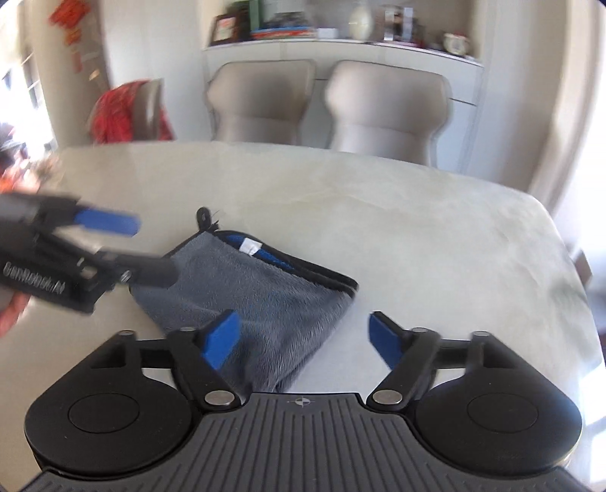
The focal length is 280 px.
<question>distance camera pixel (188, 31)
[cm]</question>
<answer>103.9 cm</answer>
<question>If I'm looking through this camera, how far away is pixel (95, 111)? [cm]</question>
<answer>91.3 cm</answer>
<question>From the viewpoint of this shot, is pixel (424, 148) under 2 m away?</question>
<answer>Yep</answer>
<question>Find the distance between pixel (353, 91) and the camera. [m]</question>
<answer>0.913 m</answer>
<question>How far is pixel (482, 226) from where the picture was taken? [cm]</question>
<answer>36.6 cm</answer>
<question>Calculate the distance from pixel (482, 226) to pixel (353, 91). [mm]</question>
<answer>785 mm</answer>
